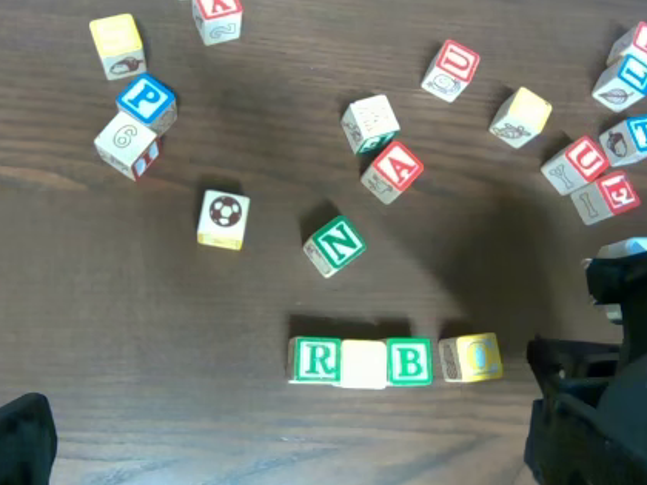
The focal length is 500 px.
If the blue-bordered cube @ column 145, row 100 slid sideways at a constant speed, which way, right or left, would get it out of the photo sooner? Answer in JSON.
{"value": "left"}

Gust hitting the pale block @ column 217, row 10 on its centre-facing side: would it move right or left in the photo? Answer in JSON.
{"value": "left"}

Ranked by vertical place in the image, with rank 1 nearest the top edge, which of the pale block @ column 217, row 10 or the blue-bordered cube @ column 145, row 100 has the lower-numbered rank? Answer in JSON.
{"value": "the pale block"}

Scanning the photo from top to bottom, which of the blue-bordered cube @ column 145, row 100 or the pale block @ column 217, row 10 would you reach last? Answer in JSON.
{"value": "the blue-bordered cube"}

